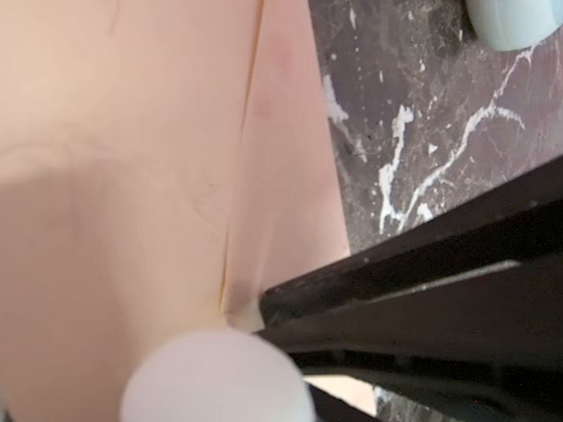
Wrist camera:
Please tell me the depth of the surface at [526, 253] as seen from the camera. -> 9.6 cm
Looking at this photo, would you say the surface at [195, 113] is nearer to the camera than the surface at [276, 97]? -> yep
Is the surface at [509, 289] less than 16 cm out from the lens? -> yep
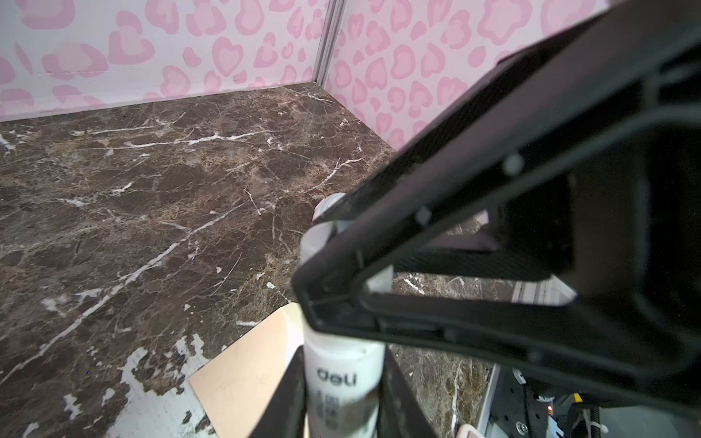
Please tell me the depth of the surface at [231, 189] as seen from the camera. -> 39.8 cm
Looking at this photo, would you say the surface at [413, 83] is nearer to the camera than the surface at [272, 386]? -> nope
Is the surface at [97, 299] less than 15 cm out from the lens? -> nope
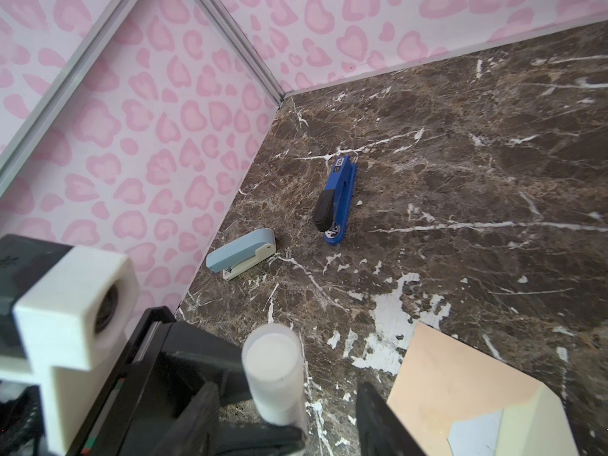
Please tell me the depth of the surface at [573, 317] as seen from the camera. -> 26.1 cm
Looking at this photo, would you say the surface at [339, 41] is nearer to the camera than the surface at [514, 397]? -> nope
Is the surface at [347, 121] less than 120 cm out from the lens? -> yep
